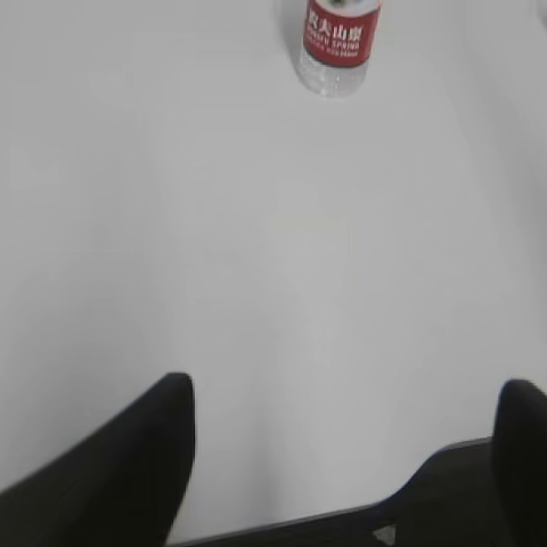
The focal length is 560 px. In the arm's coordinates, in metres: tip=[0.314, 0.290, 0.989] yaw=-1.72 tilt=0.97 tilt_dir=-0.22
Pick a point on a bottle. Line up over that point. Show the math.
Bottle: at (339, 31)
Going straight down, the gripper lands at: (300, 544)
Error right in the image ~ 0.008 m
Error up in the image ~ 0.361 m
Image right, in the arm's axes = (cos(yaw), sin(yaw)) = (cos(-1.72), sin(-1.72)) = (-0.149, -0.989)
Image up, in the arm's axes = (-sin(yaw), cos(yaw)) = (0.989, -0.149)
Move = error right * image right + error up * image up = 0.008 * (-0.149, -0.989) + 0.361 * (0.989, -0.149) = (0.356, -0.062) m
New position = tip + move = (0.314, 0.290) + (0.356, -0.062) = (0.670, 0.228) m
Distance to move = sqrt(0.356**2 + (-0.062)**2) = 0.361 m
Lined up before the move (within 0.02 m)? 0.361 >= 0.02, so no
